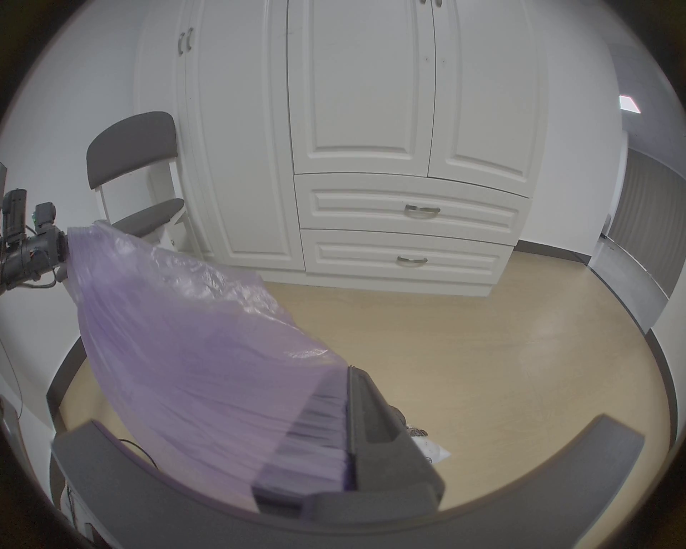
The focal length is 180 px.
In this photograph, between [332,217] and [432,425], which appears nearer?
[432,425]

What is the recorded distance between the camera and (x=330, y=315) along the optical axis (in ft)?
2.148

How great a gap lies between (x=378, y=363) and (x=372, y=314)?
0.193 metres

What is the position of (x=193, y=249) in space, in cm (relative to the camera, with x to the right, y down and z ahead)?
(-68.0, -11.8, 69.6)

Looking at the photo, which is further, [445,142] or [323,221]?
[323,221]

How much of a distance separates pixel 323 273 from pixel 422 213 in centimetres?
42.6

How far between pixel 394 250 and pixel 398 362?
36.4cm

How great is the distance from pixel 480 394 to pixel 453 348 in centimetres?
16.5

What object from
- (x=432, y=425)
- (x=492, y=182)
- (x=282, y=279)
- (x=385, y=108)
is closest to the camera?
(x=432, y=425)

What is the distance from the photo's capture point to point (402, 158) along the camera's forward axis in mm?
454

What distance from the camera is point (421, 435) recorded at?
0.941ft

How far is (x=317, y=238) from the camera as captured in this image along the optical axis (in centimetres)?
64.0

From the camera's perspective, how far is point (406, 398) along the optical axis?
408mm

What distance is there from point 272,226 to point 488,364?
863mm

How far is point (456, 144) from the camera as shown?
15.85 inches

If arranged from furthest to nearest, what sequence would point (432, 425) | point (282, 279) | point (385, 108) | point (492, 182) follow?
1. point (282, 279)
2. point (492, 182)
3. point (385, 108)
4. point (432, 425)

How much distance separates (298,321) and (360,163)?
54.4cm

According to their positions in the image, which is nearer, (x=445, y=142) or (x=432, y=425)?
(x=432, y=425)

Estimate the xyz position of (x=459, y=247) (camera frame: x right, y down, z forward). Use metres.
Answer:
(0.405, -0.097, 0.580)

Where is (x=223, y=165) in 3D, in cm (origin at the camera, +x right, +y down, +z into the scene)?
(-41.2, -37.8, 51.1)

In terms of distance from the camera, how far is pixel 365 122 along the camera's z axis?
1.346ft

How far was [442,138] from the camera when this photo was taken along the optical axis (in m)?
0.402

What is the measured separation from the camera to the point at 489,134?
35.9 centimetres
